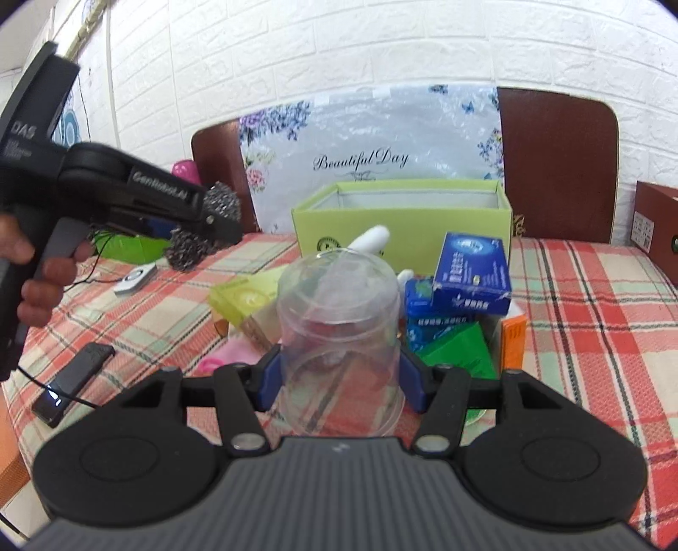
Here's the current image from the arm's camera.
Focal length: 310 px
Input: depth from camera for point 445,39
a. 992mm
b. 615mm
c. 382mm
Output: c
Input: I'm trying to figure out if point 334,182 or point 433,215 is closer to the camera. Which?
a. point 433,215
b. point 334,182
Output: a
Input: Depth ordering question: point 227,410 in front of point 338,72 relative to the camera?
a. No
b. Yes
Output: b
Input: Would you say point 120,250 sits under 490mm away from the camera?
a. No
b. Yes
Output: a
